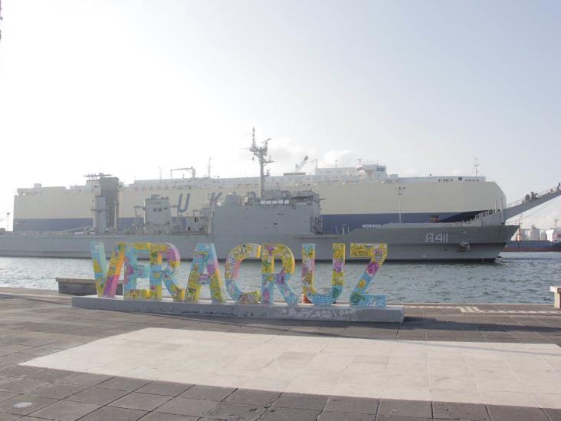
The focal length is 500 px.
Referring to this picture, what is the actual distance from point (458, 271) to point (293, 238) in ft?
43.4

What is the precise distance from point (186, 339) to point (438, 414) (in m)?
4.31

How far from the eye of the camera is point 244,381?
17.6 feet

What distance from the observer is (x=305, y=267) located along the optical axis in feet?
31.8

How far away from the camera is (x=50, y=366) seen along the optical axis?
236 inches

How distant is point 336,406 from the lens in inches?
180

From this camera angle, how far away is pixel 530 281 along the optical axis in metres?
24.8

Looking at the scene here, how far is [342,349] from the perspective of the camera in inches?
269

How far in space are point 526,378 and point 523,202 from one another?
129ft

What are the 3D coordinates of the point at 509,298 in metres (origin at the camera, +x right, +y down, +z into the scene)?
(8.18, 3.15, 18.06)

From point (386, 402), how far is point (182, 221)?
57421 mm

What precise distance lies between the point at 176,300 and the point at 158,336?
2.63 metres

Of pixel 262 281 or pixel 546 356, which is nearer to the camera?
pixel 546 356

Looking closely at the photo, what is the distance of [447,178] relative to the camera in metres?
63.3

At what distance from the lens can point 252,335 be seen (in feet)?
25.9

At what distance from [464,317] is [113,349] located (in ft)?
20.7

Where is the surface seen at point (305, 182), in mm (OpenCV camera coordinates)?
(3268, -3720, 66250)

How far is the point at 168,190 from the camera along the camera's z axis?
220 feet

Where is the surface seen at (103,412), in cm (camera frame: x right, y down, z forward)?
(-156, 178, 446)

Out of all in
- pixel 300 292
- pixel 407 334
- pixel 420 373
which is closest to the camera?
pixel 420 373

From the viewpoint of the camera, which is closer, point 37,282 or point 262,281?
point 262,281

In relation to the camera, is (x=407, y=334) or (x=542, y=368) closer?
(x=542, y=368)

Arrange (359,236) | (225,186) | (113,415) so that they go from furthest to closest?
(225,186) → (359,236) → (113,415)
